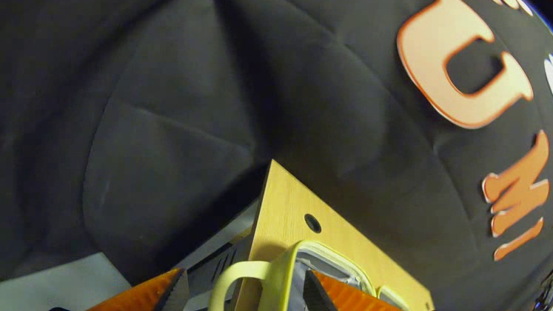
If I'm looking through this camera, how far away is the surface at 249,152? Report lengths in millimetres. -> Approximately 616 mm
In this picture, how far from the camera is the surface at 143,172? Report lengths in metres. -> Approximately 0.49 m
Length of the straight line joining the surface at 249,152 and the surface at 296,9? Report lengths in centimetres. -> Approximately 41 cm
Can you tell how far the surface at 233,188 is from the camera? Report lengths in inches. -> Approximately 26 in
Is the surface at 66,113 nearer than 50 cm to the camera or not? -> Yep
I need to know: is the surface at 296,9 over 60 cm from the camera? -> Nope
